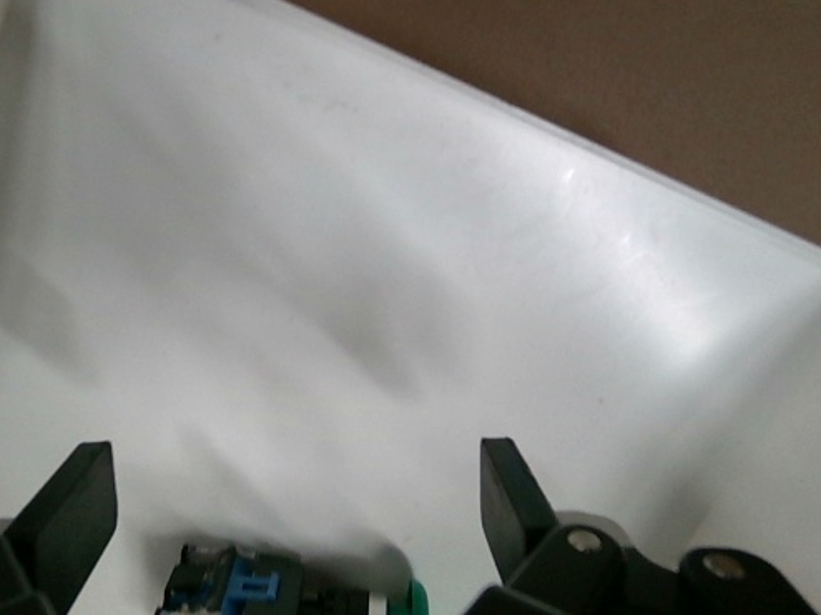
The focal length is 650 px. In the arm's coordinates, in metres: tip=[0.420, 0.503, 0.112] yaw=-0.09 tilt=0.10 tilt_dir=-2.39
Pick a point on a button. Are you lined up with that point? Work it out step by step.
Button: at (245, 590)
Where the gripper would land: (309, 399)
Offset right in the picture ~ -0.018 m
Offset up in the picture ~ -0.053 m
Picture right, in the arm's axes = (cos(yaw), sin(yaw)) = (cos(-0.09), sin(-0.09)) = (0.996, -0.090)
Picture up, in the arm's axes = (-sin(yaw), cos(yaw)) = (0.090, 0.996)
Move = offset right * picture right + offset up * picture up = -0.018 * (0.996, -0.090) + (-0.053) * (0.090, 0.996) = (-0.023, -0.051) m
Goal = tip + move = (0.420, 0.503) + (-0.023, -0.051) = (0.397, 0.452) m
Length of the move = sqrt((-0.023)**2 + (-0.051)**2) = 0.056 m
Lined up (within 0.02 m)? 0.056 >= 0.02, so no
